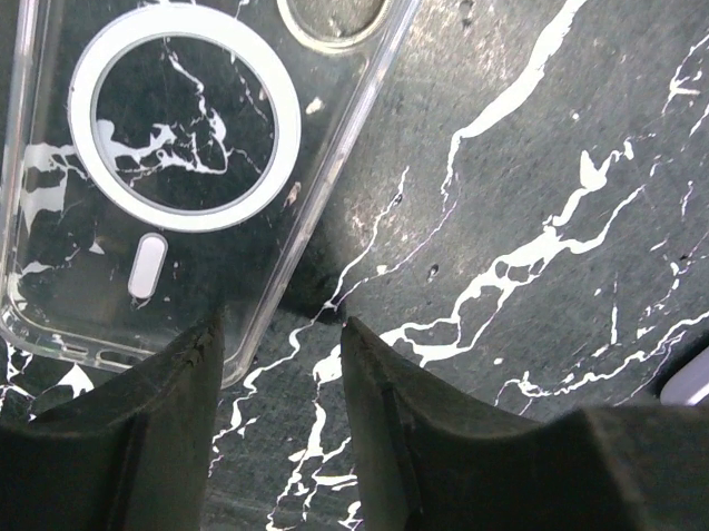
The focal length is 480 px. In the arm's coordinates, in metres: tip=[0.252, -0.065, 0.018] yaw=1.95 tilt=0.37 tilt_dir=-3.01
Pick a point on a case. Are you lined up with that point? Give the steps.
Case: at (183, 136)
Spot straight below the gripper: (278, 320)
Error right in the picture ≈ -0.023 m
Error up in the picture ≈ 0.059 m
Picture right, in the arm's axes = (cos(yaw), sin(yaw)) = (cos(1.95), sin(1.95)) = (-0.370, 0.929)
Picture up, in the arm's axes = (-sin(yaw), cos(yaw)) = (-0.929, -0.370)
Move = error right · picture right + error up · picture up = -0.023 · (-0.370, 0.929) + 0.059 · (-0.929, -0.370) = (-0.046, -0.043) m
Goal = tip + move = (0.252, -0.065) + (-0.046, -0.043) = (0.206, -0.108) m
Distance to move = √((-0.046)² + (-0.043)²) = 0.063 m
Lined up (within 0.02 m)? 0.063 ≥ 0.02, so no
